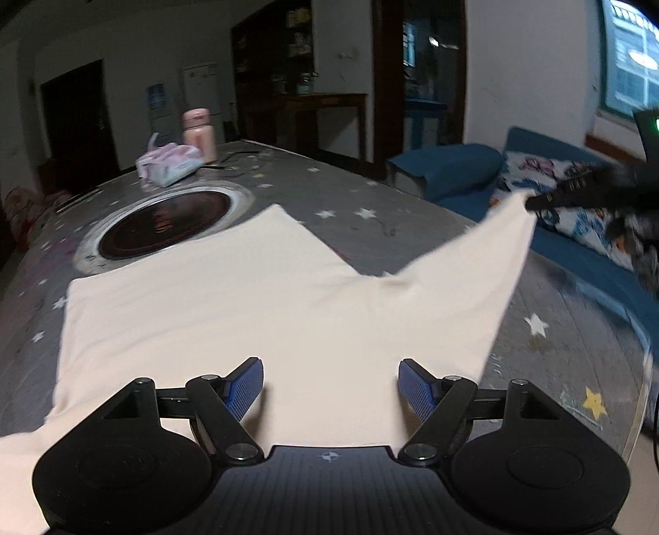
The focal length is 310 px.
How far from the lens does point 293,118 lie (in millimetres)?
1940

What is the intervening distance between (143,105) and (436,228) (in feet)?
16.01

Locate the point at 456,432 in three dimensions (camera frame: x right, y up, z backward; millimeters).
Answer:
(30, -35, -65)

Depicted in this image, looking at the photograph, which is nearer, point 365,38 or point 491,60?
point 491,60

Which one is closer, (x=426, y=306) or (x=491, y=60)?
(x=426, y=306)

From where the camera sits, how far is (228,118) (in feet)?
13.22

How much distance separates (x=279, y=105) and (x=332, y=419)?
2.30 metres

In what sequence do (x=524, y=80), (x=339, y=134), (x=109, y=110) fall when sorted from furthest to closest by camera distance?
(x=109, y=110), (x=339, y=134), (x=524, y=80)

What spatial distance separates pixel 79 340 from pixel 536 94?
2.00 meters

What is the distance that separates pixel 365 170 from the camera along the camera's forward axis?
2.59 metres

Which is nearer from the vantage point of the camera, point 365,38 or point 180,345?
point 180,345

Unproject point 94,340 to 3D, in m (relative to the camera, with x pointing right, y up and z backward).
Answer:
(-0.205, -0.044, -0.203)

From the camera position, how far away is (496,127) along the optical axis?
4.788 feet

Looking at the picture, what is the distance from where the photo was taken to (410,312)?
217 mm

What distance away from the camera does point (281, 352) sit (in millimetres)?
197

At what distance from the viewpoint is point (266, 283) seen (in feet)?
0.85

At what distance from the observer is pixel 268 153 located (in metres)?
0.72

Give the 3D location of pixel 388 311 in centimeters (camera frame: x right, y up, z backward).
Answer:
(4.0, -1.7, -21.8)

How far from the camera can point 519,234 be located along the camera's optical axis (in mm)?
260

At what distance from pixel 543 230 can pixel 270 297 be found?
1.24 metres

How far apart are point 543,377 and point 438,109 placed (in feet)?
11.37

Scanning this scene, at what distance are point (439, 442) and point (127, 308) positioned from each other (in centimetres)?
27.7

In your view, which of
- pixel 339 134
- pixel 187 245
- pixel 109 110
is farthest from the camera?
pixel 109 110
